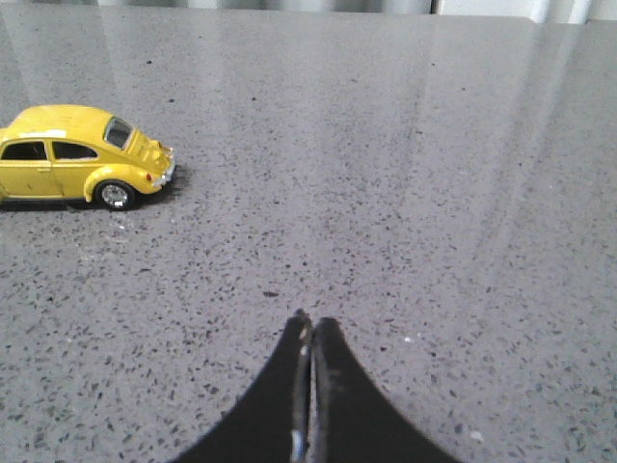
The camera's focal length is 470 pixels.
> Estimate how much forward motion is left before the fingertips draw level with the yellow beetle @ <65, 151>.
~0.124 m.
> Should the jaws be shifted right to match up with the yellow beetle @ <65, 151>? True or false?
False.
